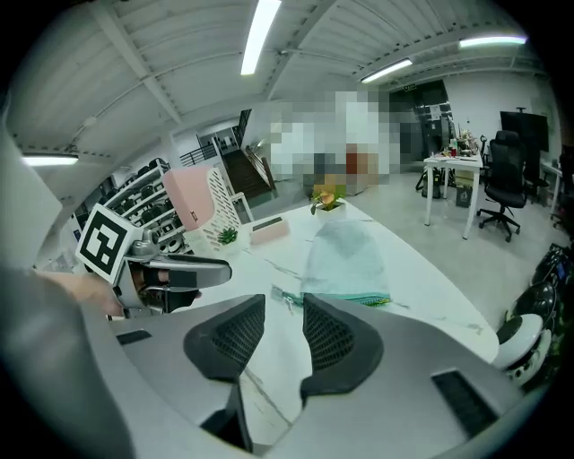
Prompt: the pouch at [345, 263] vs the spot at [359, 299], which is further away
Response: the pouch at [345, 263]

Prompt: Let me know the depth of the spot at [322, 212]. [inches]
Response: approximately 14.2 in

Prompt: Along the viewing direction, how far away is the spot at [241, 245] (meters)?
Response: approximately 0.475 m

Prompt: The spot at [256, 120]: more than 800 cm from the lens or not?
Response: no

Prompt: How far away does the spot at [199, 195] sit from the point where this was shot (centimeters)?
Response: approximately 41.2 cm

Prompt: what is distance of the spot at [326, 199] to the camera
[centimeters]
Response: approximately 33.7 cm

